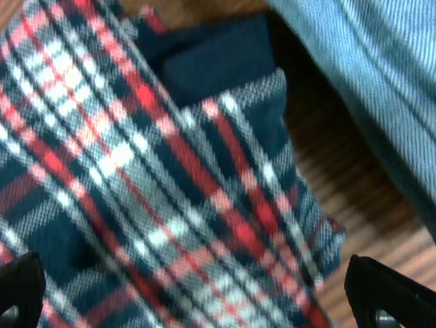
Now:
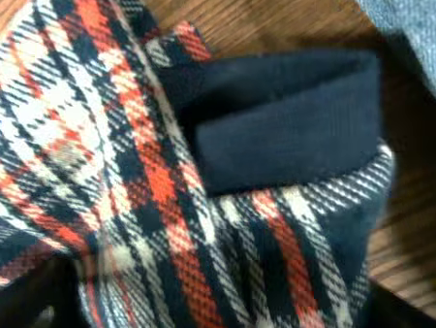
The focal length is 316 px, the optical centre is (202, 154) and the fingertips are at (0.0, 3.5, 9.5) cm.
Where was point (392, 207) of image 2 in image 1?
[287, 116]
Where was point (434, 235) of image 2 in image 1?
[312, 136]
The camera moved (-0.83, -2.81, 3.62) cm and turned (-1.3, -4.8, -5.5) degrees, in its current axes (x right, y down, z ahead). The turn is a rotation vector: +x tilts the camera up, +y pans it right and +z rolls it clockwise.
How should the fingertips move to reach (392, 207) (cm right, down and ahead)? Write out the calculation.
Same point in image 1: (287, 116)
Lens distortion: small
Corrected for the turn = (287, 116) rotated by (1.3, 4.8, 5.5) degrees = (320, 117)
Disparity in y = 117 - 207 = -90 px
Pixels from centre = 117 - 154 = -37 px
Depth = (focal length * move down - pixels from centre * move ahead) / disparity = (316 * (-2.81) - (-37) * 3.62) / (-90) = (-887.96 - (-133.94)) / (-90) = -754.02 / (-90) = 8.4 cm
Right of the camera = (x - centre x) * depth / focal length = (392 - 202) * 8.4 / 316 = 5.1 cm
Down from the camera = (y - centre y) * depth / focal length = (207 - 154) * 8.4 / 316 = 1.4 cm
From the fingertips = (right, down, depth) - fingertips = (5.1, 1.4, 8.4) - (0.0, 3.5, 9.5) = (5.1, -2.1, -1.1) cm
Would the fingertips close on that exact spot? no
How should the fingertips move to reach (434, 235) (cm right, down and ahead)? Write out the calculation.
Same point in image 1: (312, 136)
Lens distortion: small
Corrected for the turn = (312, 136) rotated by (1.3, 4.8, 5.5) degrees = (344, 140)
Disparity in y = 140 - 235 = -95 px
Pixels from centre = 140 - 154 = -14 px
Depth = (focal length * move down - pixels from centre * move ahead) / disparity = (316 * (-2.81) - (-14) * 3.62) / (-95) = (-887.96 - (-50.68)) / (-95) = -837.28 / (-95) = 8.8 cm
Right of the camera = (x - centre x) * depth / focal length = (434 - 202) * 8.8 / 316 = 6.5 cm
Down from the camera = (y - centre y) * depth / focal length = (235 - 154) * 8.8 / 316 = 2.3 cm
From the fingertips = (right, down, depth) - fingertips = (6.5, 2.3, 8.8) - (0.0, 3.5, 9.5) = (6.5, -1.2, -0.7) cm
Would the fingertips close on that exact spot? no
